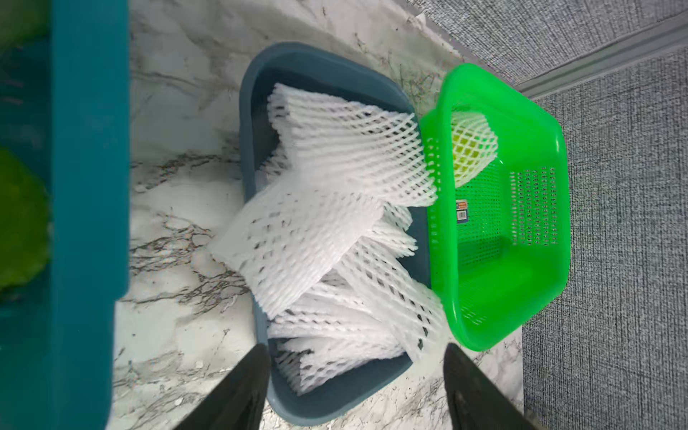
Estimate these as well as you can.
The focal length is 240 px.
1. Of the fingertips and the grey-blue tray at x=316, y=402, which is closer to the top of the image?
The fingertips are closer to the top edge than the grey-blue tray at x=316, y=402.
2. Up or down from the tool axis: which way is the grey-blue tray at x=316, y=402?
You'd move down.
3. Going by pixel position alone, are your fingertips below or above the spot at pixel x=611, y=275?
The fingertips appear below the spot at pixel x=611, y=275 in the image.
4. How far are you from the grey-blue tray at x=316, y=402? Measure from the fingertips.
It's 0.099 metres.
